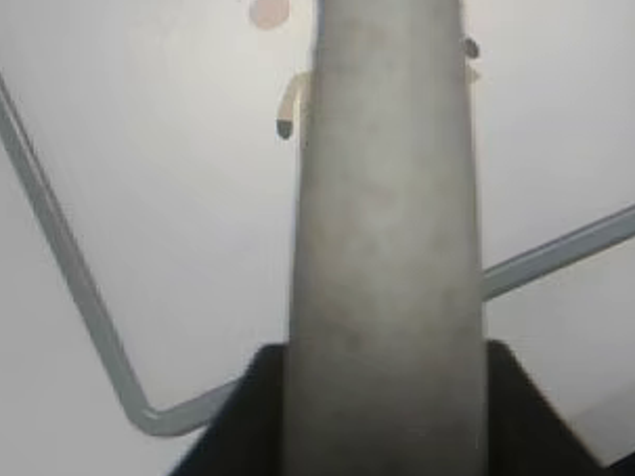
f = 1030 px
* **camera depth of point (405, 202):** 9.9 cm.
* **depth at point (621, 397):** 32.5 cm.
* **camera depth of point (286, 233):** 32.8 cm.
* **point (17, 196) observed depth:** 33.8 cm.
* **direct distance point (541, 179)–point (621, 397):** 7.5 cm.
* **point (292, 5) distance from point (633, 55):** 10.8 cm.
